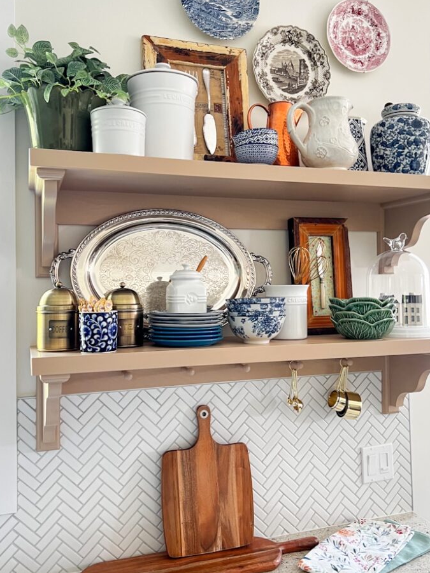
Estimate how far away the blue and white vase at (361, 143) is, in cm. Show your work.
Opposite edges: (358, 117), (359, 171)
True size ≈ 13.5 cm
Apparent size = √((359 − 358)² + (171 − 117)²) = 54 px
Focal length ≈ 570 px
Depth = focal length × true size ÷ apparent size = 570 × 13.5 ÷ 54 = 142.5 cm
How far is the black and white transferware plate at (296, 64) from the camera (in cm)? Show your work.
Opposite edges: (252, 64), (329, 64)
True size ≈ 20.1 cm
Apparent size = 329 − 252 = 77 px
Depth = focal length × true size ÷ apparent size = 570 × 20.1 ÷ 77 = 148.8 cm
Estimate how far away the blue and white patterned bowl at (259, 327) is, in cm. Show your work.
Opposite edges: (228, 319), (284, 318)
True size ≈ 12.1 cm
Apparent size = √((284 − 228)² + (319 − 318)²) = 56 px
Depth = focal length × true size ÷ apparent size = 570 × 12.1 ÷ 56 = 123.2 cm
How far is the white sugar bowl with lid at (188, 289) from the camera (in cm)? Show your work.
Opposite edges: (186, 265), (186, 313)
True size ≈ 10.2 cm
Apparent size = 313 − 265 = 48 px
Depth = focal length × true size ÷ apparent size = 570 × 10.2 ÷ 48 = 121.1 cm
